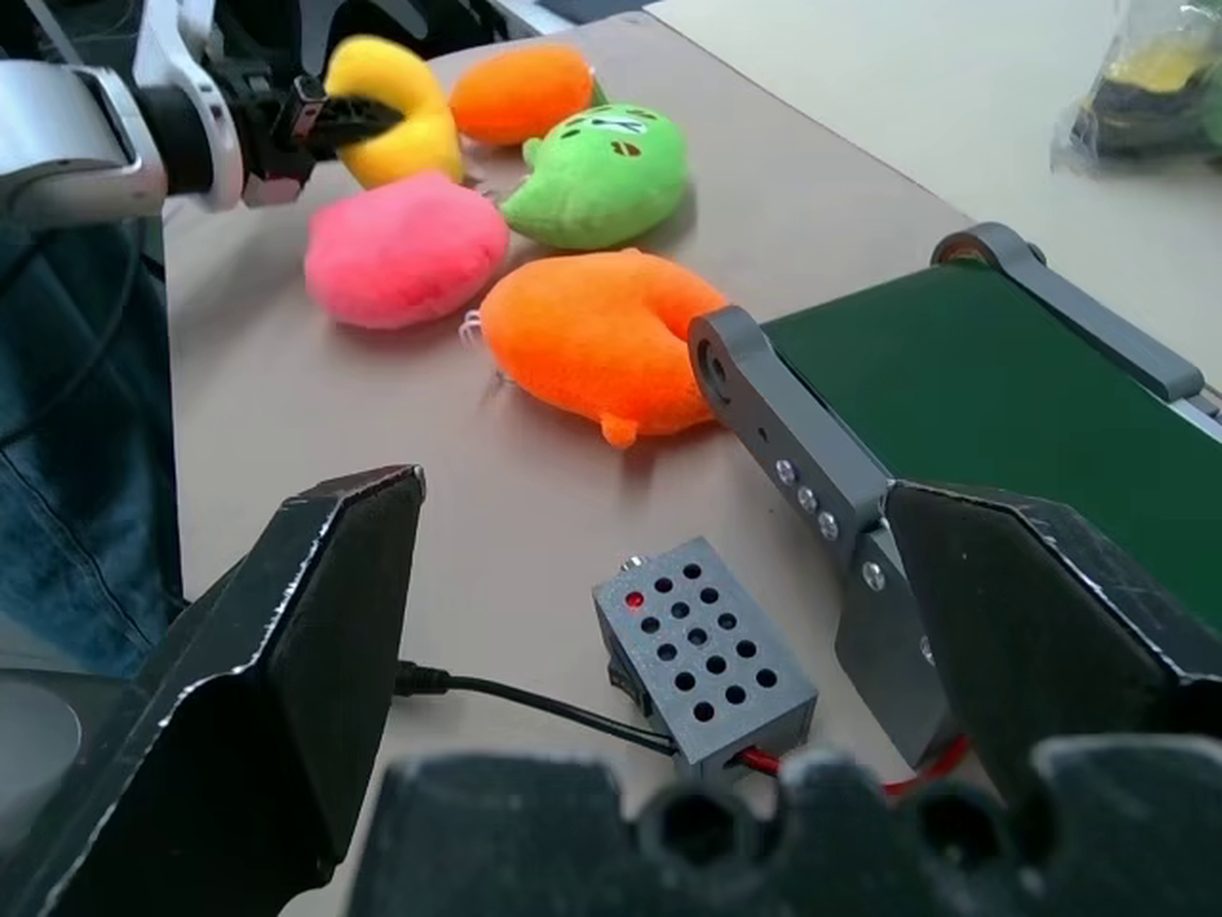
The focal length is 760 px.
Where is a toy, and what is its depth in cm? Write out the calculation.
Pixel: (608, 176)
Opposite edges: (510, 224), (683, 137)
Apparent span = sqrt((683 - 510)^2 + (224 - 137)^2) = 194 px
Actual span ≈ 10.3 cm
Depth = focal length * actual span / apparent span = 760 * 10.3 / 194 = 40.4 cm
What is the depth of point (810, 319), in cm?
24.9
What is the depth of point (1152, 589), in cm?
6.5
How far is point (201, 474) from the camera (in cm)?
32.1
